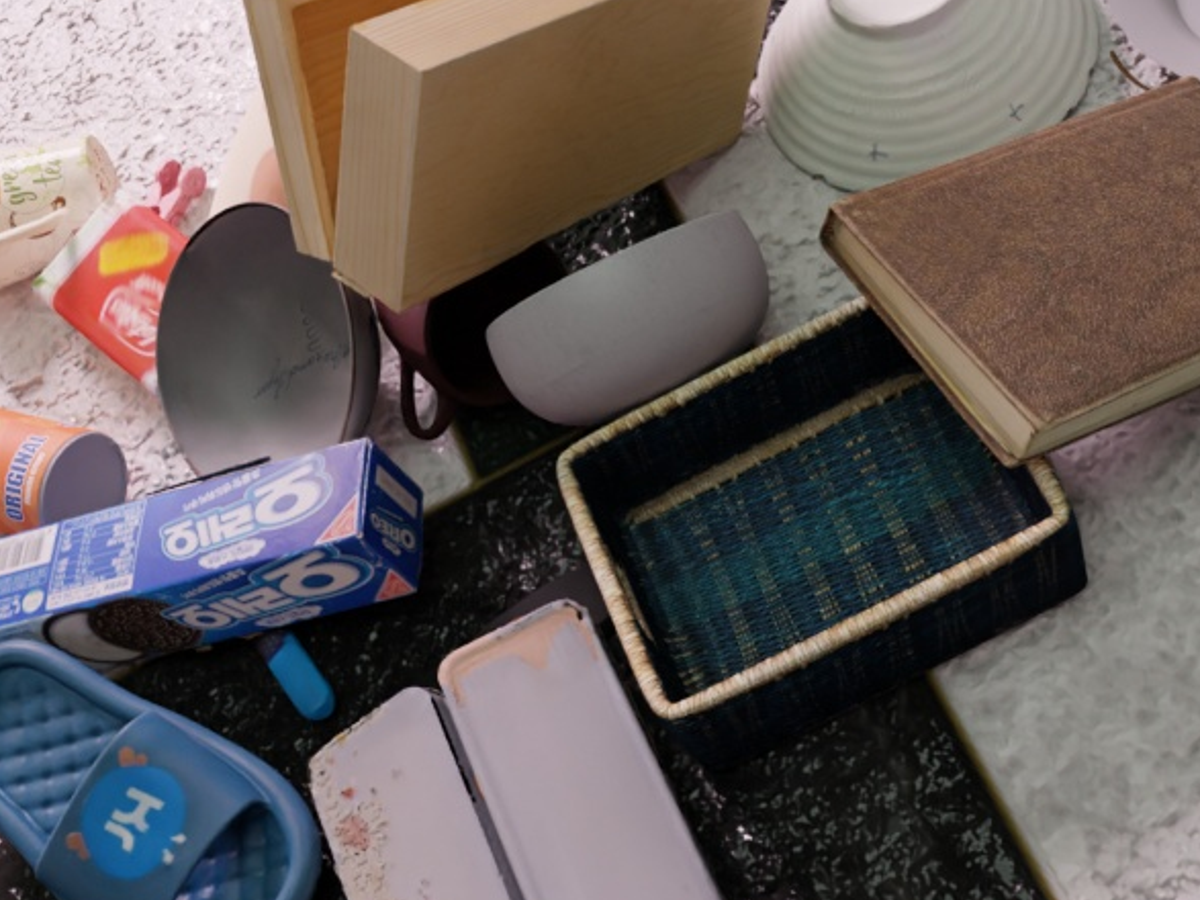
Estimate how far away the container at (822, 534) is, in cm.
80.3
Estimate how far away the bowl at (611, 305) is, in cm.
85.8
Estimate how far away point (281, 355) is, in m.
0.910
